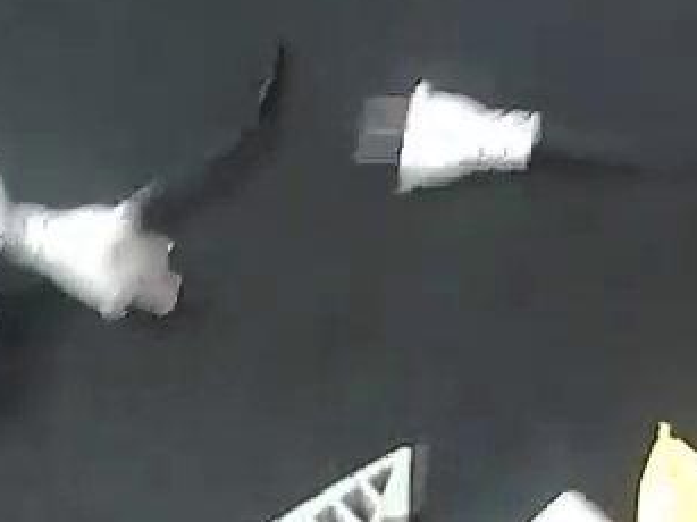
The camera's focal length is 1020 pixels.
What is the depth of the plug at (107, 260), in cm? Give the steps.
Physical size: about 4.7 cm
Opposite edges: (17, 263), (169, 259)
Apparent size = sqrt((169 - 17)^2 + (263 - 259)^2) = 152 px
Depth = focal length * physical size / apparent size = 1020 * 4.7 / 152 = 31.5 cm
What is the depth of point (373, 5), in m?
0.384
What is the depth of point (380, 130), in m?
0.344
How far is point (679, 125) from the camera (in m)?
0.342
